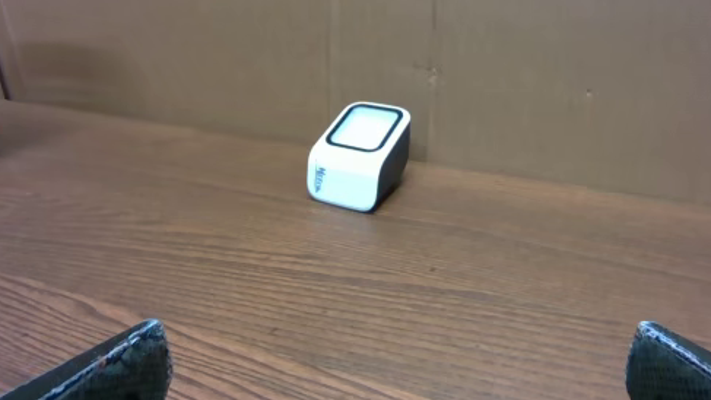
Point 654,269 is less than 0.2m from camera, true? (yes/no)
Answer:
no
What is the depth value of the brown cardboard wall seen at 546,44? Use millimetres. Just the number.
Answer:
538
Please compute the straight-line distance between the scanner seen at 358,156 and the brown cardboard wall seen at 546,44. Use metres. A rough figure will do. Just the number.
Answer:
0.26
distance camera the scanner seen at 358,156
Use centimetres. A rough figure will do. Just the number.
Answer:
52
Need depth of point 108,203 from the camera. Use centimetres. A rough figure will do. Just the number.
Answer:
56
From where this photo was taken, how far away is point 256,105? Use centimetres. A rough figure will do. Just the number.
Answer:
74
